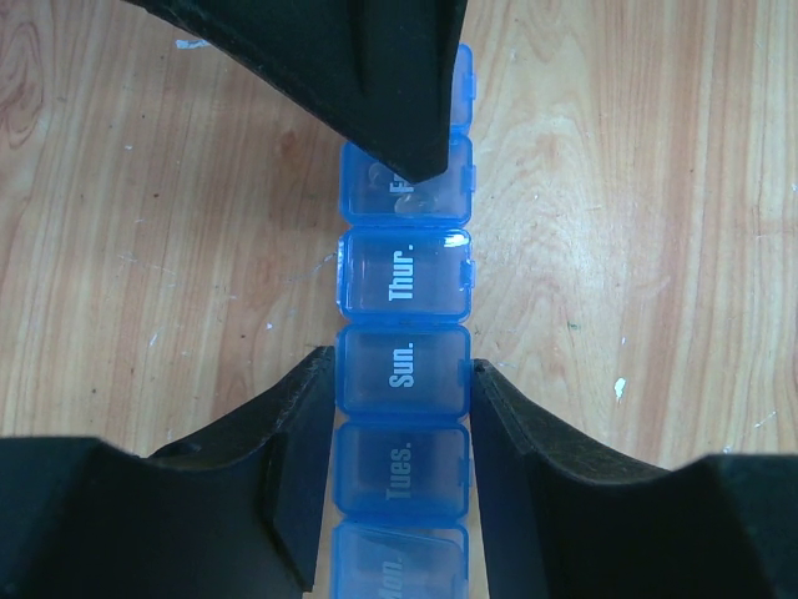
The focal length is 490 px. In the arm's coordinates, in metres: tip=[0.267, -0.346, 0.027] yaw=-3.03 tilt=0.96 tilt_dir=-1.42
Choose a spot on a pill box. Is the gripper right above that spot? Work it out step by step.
Pill box: pixel (403, 282)
Going straight down, the gripper lands at: (404, 364)
Offset right in the image ~ 0.000 m
Offset up in the image ~ 0.024 m
Image right, in the arm's axes = (cos(yaw), sin(yaw)) = (cos(-3.03), sin(-3.03)) = (-0.994, -0.111)
Image up, in the arm's axes = (-sin(yaw), cos(yaw)) = (0.111, -0.994)
Move = offset right * image right + offset up * image up = 0.000 * (-0.994, -0.111) + 0.024 * (0.111, -0.994) = (0.003, -0.024) m
New position = tip + move = (0.267, -0.346) + (0.003, -0.024) = (0.270, -0.370) m
Length of the move = sqrt(0.003**2 + (-0.024)**2) = 0.024 m
Lined up (within 0.02 m)? 0.024 >= 0.02, so no
